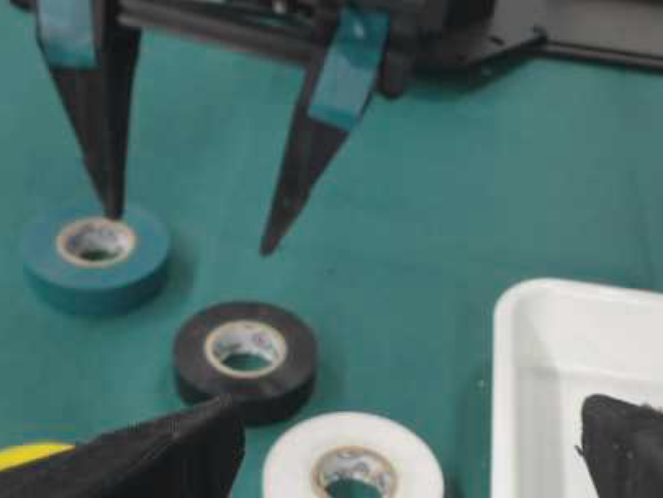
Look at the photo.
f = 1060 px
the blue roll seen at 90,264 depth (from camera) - 51.6 cm
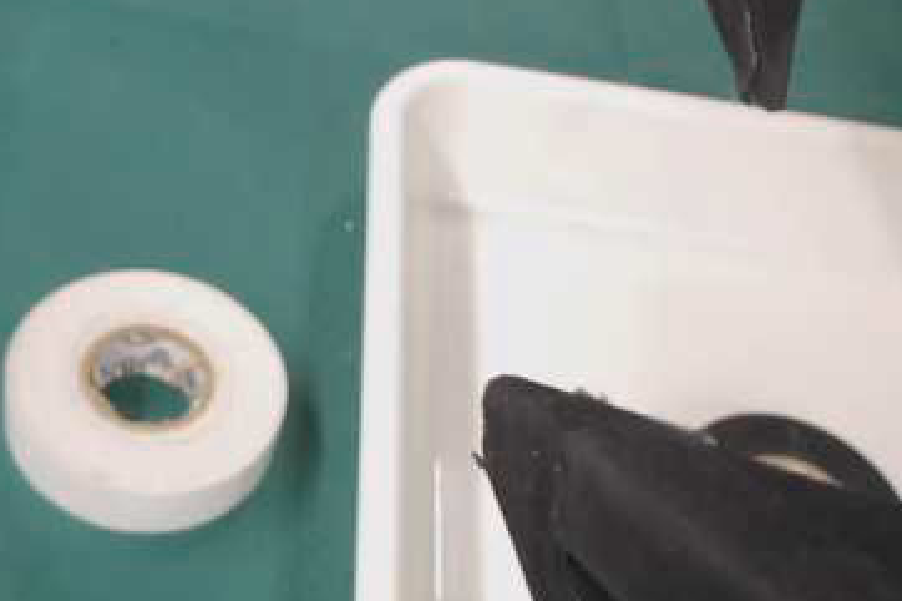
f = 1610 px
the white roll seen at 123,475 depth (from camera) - 41.5 cm
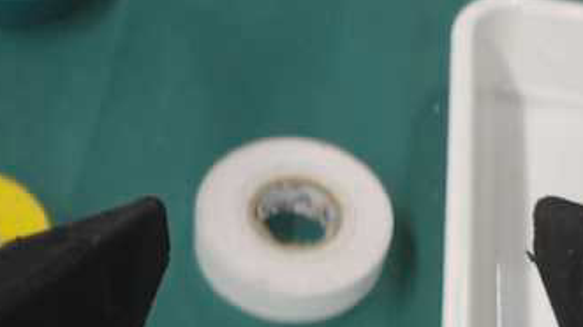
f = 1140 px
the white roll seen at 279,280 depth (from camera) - 41.8 cm
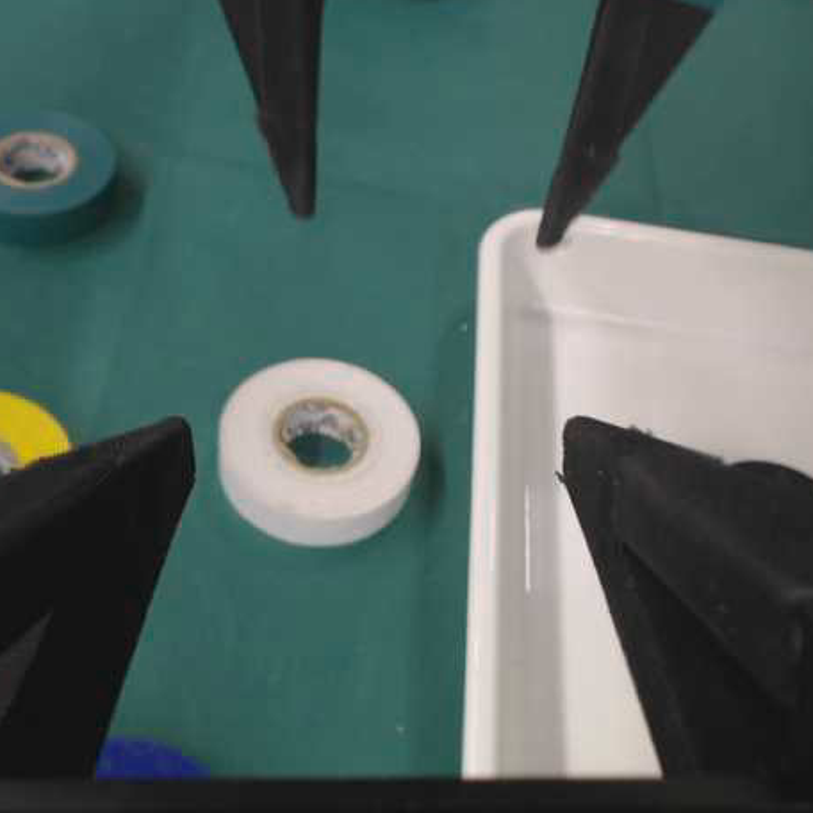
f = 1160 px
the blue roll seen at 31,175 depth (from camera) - 52.0 cm
